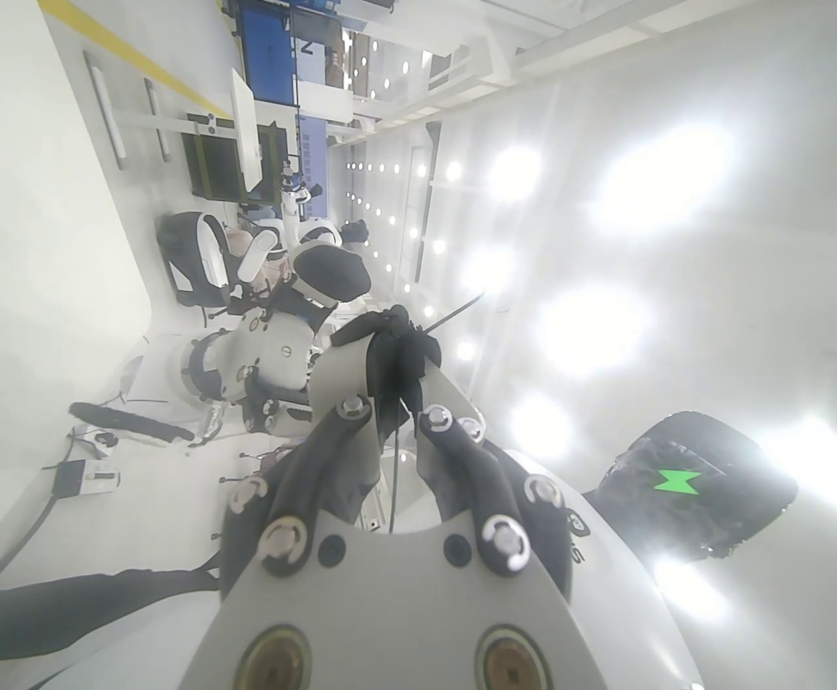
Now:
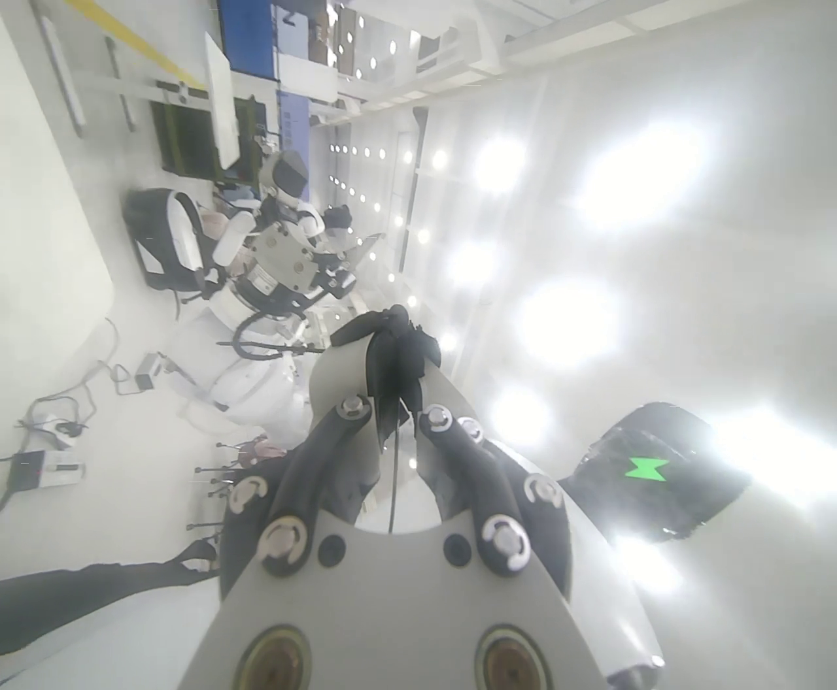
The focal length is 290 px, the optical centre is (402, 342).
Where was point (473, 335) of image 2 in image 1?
[491, 344]
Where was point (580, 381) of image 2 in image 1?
[605, 390]
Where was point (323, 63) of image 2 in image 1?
[339, 86]
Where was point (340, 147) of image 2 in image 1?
[356, 165]
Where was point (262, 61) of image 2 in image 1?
[282, 89]
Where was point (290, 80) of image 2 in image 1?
[308, 104]
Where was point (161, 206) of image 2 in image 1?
[191, 228]
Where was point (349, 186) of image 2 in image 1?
[365, 201]
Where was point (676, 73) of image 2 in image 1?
[695, 73]
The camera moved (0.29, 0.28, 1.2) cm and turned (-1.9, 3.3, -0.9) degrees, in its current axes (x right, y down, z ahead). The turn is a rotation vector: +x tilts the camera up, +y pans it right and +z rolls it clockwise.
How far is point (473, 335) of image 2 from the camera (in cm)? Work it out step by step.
Match in image 1: (491, 344)
Lens distortion: small
With the camera's turn undone = (491, 344) rotated by (1.9, -3.3, 0.9) degrees = (473, 336)
Parallax in y = 336 - 335 = 1 px, too small to triangulate
Depth by eye ~ 533.1 cm
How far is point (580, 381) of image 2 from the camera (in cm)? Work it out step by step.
Match in image 1: (605, 390)
Lens distortion: small
With the camera's turn undone = (605, 390) rotated by (1.9, -3.3, 0.9) degrees = (579, 381)
Parallax in x = 579 - 580 = -1 px, too small to triangulate
Depth by eye ~ 410.9 cm
